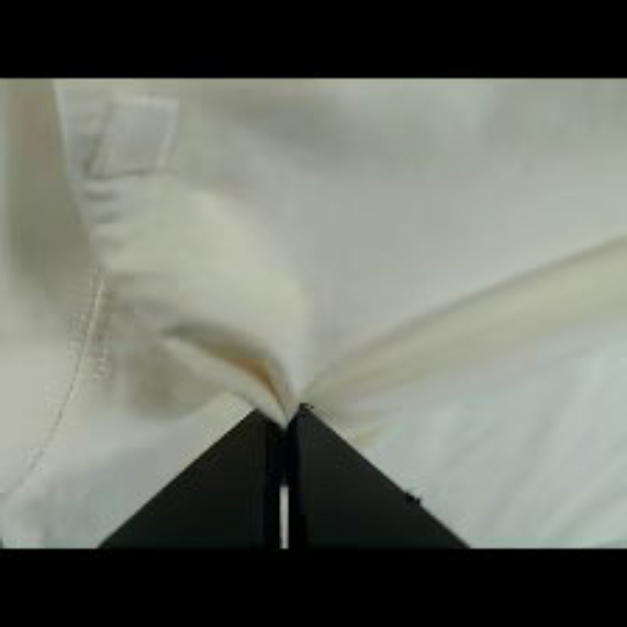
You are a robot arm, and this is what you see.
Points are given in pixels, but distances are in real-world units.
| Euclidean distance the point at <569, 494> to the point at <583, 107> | 19 centimetres |
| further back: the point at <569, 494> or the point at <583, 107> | the point at <569, 494> |
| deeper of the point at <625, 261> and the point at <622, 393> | the point at <622, 393> |
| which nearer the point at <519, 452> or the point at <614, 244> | the point at <614, 244> |
